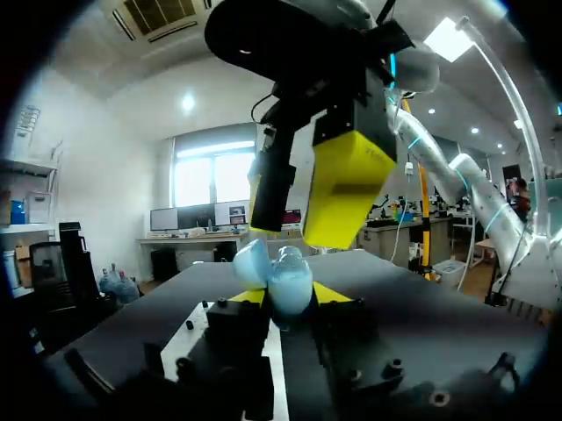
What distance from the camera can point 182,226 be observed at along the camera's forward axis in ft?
7.894

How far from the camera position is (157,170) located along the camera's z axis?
2651mm

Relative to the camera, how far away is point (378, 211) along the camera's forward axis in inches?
102.69

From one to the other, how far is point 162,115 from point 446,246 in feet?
13.505

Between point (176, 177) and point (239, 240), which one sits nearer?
point (239, 240)

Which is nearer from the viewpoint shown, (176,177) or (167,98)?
(167,98)

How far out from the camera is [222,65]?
1.441 m

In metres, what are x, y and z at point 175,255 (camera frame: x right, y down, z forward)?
(-1.890, 0.684, 2.593)

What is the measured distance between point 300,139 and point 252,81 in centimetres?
128.4

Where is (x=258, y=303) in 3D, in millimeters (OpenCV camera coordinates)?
(-14, 41, 77)

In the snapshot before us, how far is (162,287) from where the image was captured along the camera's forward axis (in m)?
0.387

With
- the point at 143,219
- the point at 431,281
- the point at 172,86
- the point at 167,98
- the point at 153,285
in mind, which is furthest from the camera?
the point at 143,219

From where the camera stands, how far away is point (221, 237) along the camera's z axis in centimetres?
200.1

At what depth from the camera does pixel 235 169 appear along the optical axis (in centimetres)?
293.6

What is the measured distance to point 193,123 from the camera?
7.982 ft

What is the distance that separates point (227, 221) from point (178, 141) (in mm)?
1888

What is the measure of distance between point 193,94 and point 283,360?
267.3 centimetres
